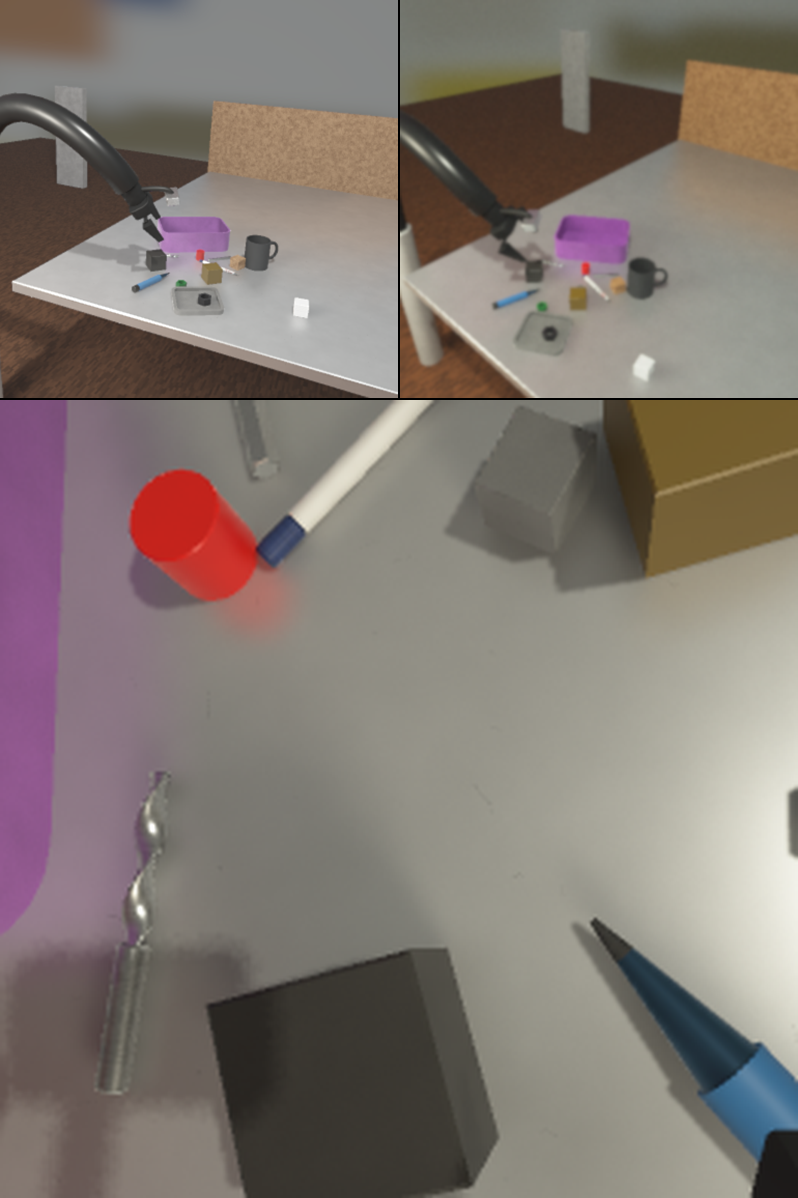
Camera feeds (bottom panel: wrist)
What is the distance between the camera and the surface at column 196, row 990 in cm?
23.3
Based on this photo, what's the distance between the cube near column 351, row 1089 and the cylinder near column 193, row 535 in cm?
14.4
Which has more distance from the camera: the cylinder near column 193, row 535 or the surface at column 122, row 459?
surface at column 122, row 459
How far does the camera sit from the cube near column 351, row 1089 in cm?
17.3
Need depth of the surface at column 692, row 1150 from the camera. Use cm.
20.0
